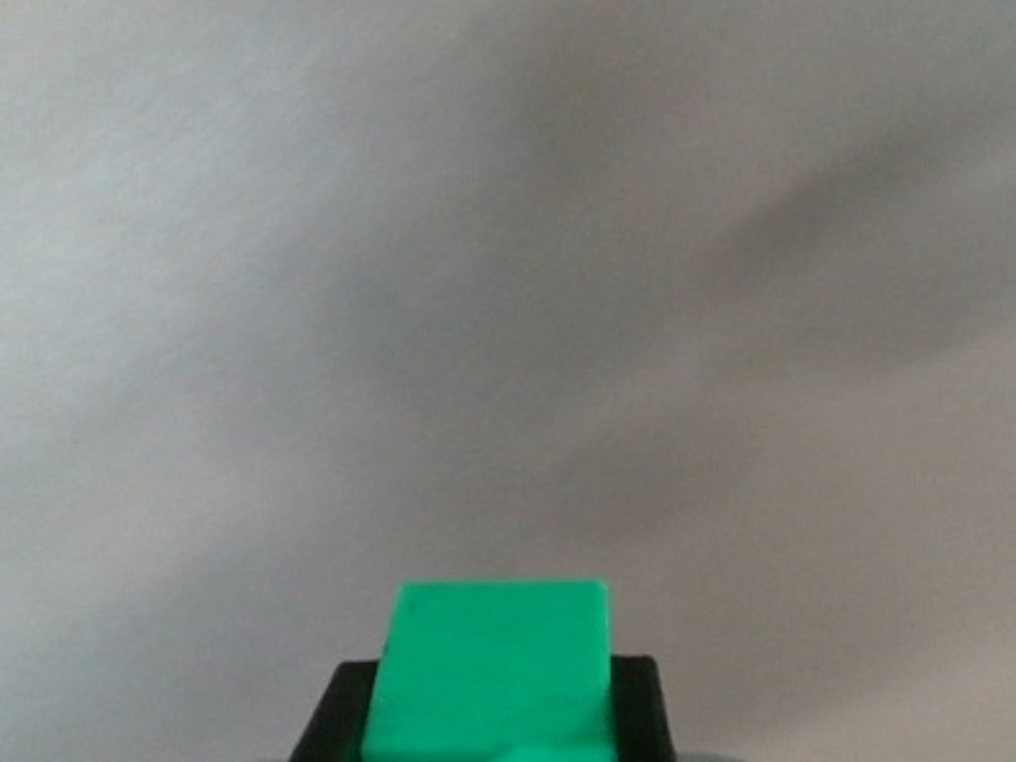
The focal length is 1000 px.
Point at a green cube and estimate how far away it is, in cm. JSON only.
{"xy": [488, 747], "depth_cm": 13.7}
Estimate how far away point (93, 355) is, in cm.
25.9
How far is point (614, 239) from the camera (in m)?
0.22
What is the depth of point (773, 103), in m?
0.20
